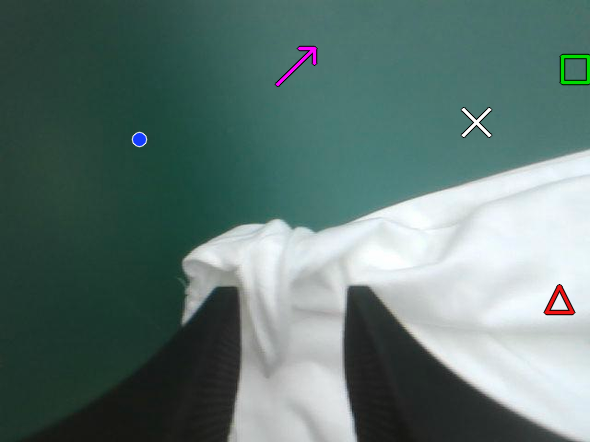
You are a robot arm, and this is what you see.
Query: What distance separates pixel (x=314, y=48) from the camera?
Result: 10.5 inches
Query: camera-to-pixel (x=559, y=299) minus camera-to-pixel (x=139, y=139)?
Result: -1.8 inches
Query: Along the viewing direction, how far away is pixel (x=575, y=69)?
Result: 9.9 inches
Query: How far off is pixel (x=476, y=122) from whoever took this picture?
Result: 9.9 inches
